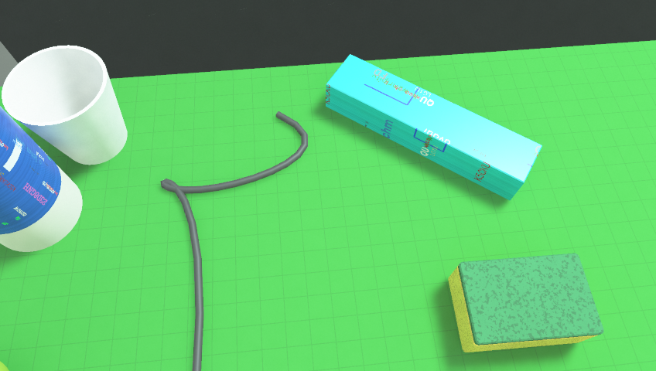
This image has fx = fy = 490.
Question: How far is the box seen at 432,127 from where the picture was taken? Use a full sentence.
Answer: The estimated depth of the box seen at 432,127 from the camera is 433 millimeters.

Question: Quick one: depth of the sponge seen at 523,302? Tell me briefly.
Answer: The sponge seen at 523,302 sits 358 millimeters from the camera.

Question: farther from camera: the cup seen at 63,95 or the spot at pixel 319,367? Use a full sentence.
Answer: Between the cup seen at 63,95 and the spot at pixel 319,367, the one lying at greater depth is the cup seen at 63,95.

Question: Give me the depth of the spot at pixel 316,293. Use a full sentence.
Answer: The spot at pixel 316,293 has a depth from the camera of 399 millimeters.

Question: Depth estimate for the spot at pixel 216,24, please. Use a full sentence.
Answer: The spot at pixel 216,24 appears at a camera distance of 734 millimeters.

Question: how far away is the spot at pixel 488,256 from the camera in this shot
Use a full sentence.
Answer: Seen from the camera, the spot at pixel 488,256 lies at a depth of 416 millimeters.

Question: Tell me the distance from the viewpoint to the spot at pixel 343,75. Use a full sentence.
Answer: The camera is separated from the spot at pixel 343,75 by 459 millimeters.

